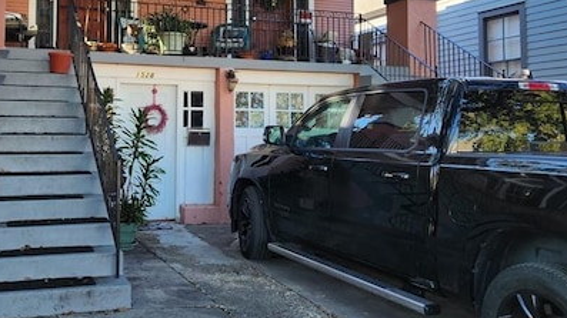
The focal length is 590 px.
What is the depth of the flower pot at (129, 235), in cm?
674.6
